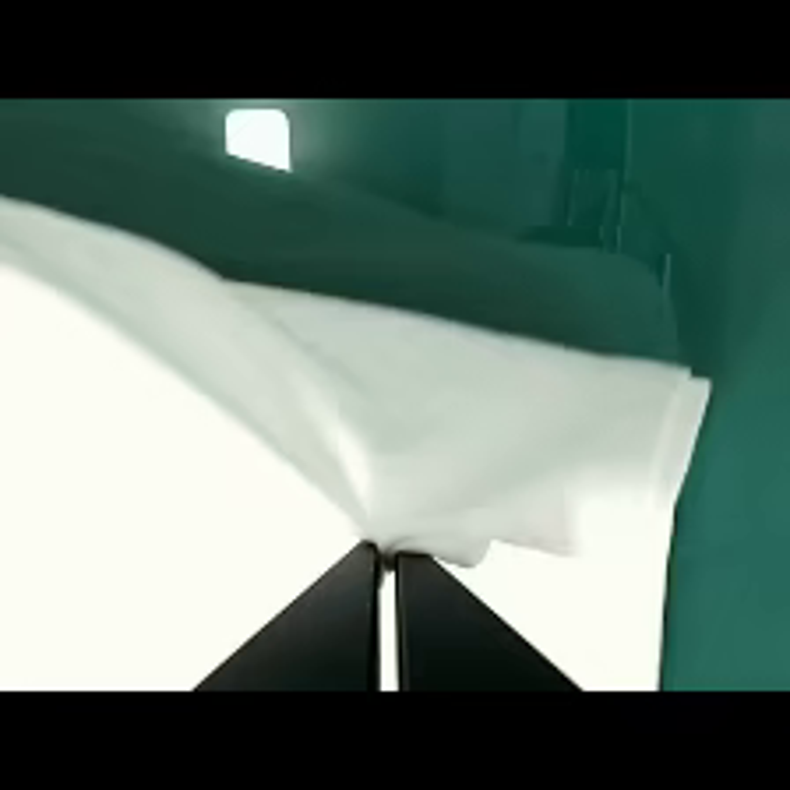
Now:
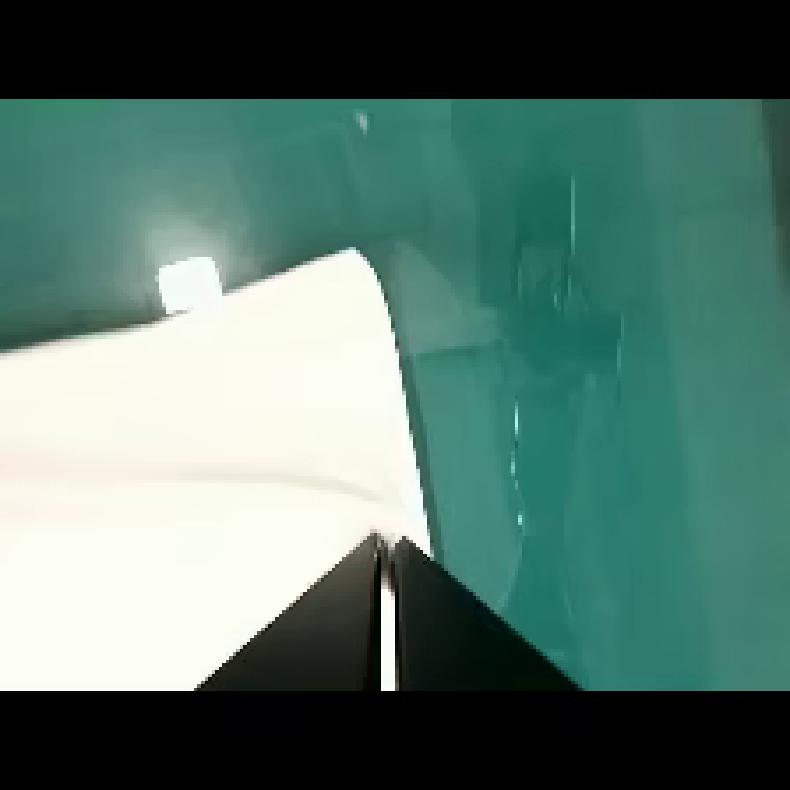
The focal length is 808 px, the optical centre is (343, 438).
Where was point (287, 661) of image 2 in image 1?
on the gripper
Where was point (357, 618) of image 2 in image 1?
on the gripper
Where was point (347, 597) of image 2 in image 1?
on the gripper
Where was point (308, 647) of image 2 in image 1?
on the gripper
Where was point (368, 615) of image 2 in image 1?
on the gripper
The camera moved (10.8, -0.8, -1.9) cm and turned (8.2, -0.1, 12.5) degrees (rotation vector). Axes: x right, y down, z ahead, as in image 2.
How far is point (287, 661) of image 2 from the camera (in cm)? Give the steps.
Match in image 1: it moves with the camera, so can't triangulate
Depth by eye ~ 11.1 cm
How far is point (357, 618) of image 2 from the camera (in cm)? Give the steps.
Match in image 1: it moves with the camera, so can't triangulate
Depth by eye ~ 12.6 cm
